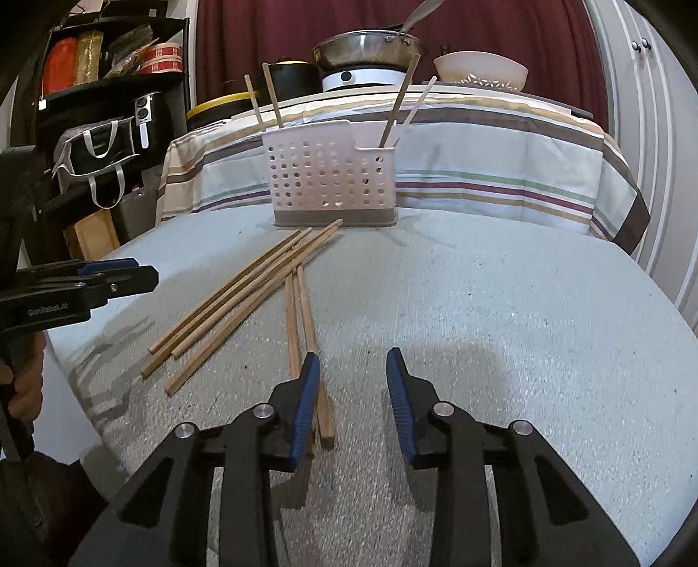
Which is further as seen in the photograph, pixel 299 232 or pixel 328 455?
pixel 299 232

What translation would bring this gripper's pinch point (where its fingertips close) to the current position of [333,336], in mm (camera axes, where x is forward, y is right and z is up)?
(45, -14, 8)

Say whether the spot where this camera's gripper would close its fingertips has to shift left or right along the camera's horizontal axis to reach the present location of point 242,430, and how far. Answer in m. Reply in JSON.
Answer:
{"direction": "left", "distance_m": 0.033}

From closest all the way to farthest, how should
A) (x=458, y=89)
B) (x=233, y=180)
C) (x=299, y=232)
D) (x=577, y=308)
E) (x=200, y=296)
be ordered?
1. (x=577, y=308)
2. (x=200, y=296)
3. (x=299, y=232)
4. (x=458, y=89)
5. (x=233, y=180)

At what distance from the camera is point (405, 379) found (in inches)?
4.03

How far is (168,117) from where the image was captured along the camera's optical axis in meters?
0.764

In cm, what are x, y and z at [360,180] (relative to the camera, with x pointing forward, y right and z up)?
(32.8, 1.1, 14.9)

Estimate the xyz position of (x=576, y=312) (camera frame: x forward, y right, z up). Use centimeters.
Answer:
(16.7, 19.1, -1.6)

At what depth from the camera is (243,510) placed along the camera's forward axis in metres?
0.040

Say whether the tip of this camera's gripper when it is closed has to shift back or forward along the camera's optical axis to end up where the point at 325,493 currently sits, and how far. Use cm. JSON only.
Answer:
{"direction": "back", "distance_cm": 4.0}

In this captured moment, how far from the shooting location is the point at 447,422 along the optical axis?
72mm

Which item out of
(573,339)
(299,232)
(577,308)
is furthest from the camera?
(299,232)

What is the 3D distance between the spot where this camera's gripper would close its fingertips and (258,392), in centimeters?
5.8

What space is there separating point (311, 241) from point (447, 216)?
0.218m

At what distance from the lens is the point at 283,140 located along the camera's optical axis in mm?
315

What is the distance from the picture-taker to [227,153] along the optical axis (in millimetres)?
588

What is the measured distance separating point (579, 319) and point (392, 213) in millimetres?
269

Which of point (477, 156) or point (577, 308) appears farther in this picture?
point (477, 156)

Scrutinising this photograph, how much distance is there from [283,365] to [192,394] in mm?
63

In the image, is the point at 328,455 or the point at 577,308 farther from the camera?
the point at 577,308

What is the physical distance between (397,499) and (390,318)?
0.122 m

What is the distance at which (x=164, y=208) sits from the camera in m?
0.724

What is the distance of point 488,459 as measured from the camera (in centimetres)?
6.3

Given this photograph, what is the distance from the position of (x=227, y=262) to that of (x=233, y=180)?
468 mm

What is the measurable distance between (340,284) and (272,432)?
16.7cm

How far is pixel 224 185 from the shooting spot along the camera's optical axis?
0.644 m

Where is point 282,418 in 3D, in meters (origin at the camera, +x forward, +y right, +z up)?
(0.076, -0.022, -0.039)
